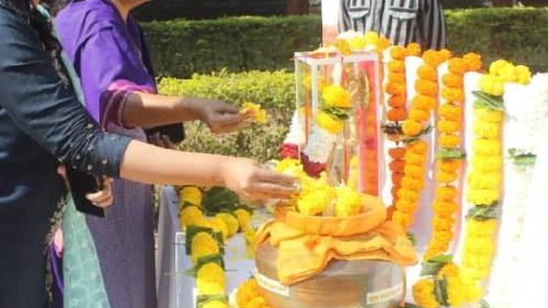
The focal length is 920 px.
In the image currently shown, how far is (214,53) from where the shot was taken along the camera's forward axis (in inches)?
467

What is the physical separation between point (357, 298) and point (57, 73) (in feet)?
2.72

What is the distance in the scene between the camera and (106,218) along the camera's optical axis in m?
2.74

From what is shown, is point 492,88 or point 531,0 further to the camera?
point 531,0

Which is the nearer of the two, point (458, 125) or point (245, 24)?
point (458, 125)

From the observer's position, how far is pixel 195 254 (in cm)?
251

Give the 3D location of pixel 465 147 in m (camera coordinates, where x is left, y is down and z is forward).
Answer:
(-0.55, -0.02, 2.71)

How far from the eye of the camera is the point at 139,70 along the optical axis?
272 cm

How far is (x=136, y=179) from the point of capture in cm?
192

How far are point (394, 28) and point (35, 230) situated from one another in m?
2.46

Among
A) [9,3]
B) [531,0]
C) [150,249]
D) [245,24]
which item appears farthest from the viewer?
[531,0]

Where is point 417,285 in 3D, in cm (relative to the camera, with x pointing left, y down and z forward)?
(-35, 33, 232)

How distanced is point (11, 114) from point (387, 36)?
257 cm

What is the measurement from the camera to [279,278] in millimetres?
2104

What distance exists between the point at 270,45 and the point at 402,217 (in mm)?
9146

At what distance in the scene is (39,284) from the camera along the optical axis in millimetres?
2189

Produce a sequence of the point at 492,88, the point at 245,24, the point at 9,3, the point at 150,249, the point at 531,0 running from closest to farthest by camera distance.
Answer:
the point at 9,3, the point at 492,88, the point at 150,249, the point at 245,24, the point at 531,0

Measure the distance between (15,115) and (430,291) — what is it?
1.11m

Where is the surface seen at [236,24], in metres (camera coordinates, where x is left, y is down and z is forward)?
(0.48, -1.66, 11.75)

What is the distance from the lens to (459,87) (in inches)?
106

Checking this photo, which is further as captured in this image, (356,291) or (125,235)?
(125,235)

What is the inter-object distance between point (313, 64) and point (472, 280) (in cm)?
79

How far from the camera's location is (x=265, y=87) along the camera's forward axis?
5451mm
